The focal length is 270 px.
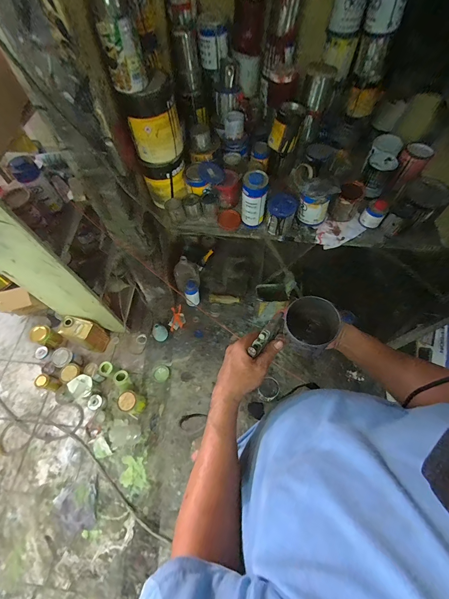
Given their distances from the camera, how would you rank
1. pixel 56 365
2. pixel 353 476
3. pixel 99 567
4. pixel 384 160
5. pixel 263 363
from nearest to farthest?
pixel 353 476, pixel 263 363, pixel 384 160, pixel 99 567, pixel 56 365

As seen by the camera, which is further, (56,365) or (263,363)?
(56,365)

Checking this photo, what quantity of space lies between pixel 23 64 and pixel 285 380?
1.525 metres

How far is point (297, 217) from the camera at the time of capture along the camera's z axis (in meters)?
1.003

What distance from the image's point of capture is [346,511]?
197 millimetres

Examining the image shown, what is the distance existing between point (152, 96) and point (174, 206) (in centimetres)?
35.4

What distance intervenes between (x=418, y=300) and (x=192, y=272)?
1.097 m

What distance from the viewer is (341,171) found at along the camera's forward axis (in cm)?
104.7

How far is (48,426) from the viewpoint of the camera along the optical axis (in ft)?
4.552

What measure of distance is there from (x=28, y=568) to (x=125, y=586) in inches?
16.54

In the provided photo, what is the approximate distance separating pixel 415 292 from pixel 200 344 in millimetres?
1077

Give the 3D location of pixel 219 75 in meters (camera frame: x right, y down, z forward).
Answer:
(-0.017, -0.804, 0.973)

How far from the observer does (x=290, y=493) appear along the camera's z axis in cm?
24.6

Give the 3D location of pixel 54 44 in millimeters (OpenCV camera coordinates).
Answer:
(-369, -553, 588)

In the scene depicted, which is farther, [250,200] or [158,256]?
[158,256]

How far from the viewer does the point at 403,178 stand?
1081 millimetres

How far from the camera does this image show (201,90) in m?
0.965

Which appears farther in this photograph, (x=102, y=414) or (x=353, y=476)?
(x=102, y=414)

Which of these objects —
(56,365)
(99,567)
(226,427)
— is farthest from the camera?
(56,365)

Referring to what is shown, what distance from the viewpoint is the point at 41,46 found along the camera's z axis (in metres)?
0.593

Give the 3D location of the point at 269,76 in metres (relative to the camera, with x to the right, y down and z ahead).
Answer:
(0.165, -0.814, 0.988)

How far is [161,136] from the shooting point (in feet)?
2.809

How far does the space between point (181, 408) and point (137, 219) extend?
37.80 inches
